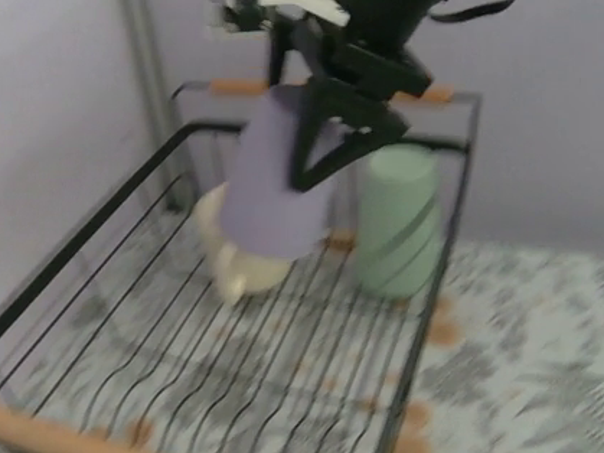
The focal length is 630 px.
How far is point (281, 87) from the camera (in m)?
0.418
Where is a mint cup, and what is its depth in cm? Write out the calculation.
Pixel: (395, 220)
Endpoints: (392, 299), (405, 145)
Size in pixels = √((405 − 392)² + (299 − 145)²) = 155 px
Physical size ≈ 15.4 cm
Distance = focal length × physical size ÷ size in pixels = 630 × 15.4 ÷ 155 = 62.6 cm
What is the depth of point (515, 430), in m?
0.523
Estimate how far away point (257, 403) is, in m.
0.589
